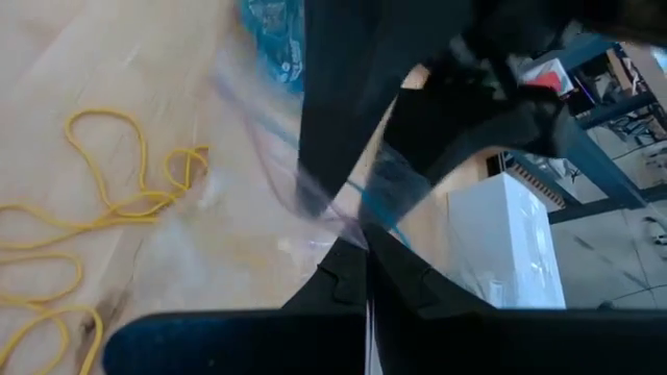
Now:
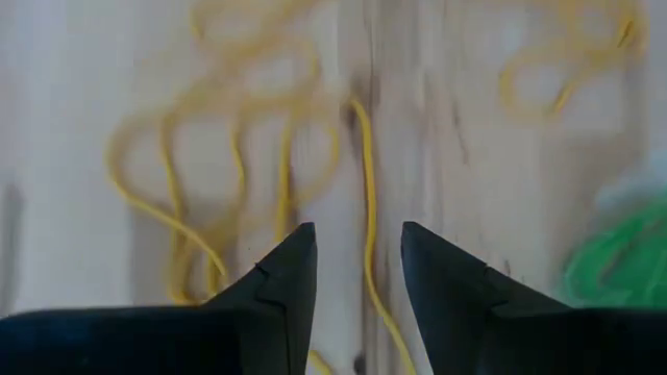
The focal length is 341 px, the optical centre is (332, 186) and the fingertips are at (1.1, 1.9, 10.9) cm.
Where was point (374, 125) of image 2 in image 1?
[104, 338]
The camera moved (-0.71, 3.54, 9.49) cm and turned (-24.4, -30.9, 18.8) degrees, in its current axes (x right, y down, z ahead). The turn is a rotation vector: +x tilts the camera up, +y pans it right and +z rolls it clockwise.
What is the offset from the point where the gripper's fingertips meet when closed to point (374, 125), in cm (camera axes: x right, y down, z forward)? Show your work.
In image 1: (104, 338)
Lens distortion: small
With the camera's turn undone = (104, 338) rotated by (24.4, 30.9, -18.8) degrees = (348, 197)
Parallax in y = 197 − 125 = 72 px
Pixels from centre = 197 − 186 = 11 px
Depth = (focal length × move down − pixels from centre × move ahead) ÷ parallax = (341 × 3.54 − 11 × 9.49) ÷ 72 = (1207.14 − 104.39) ÷ 72 = 1102.75 ÷ 72 = 15.3 cm
Right of the camera = (x − centre x) × depth ÷ focal length = (374 − 332) × 15.3 ÷ 341 = 1.9 cm
Down from the camera = (y − centre y) × depth ÷ focal length = (125 − 186) × 15.3 ÷ 341 = -2.7 cm
Offset = (right, down, depth) − fingertips = (1.9, -2.7, 15.3) − (1.1, 1.9, 10.9) = (0.8, -4.6, 4.4) cm
Would the fingertips close on that exact spot? no
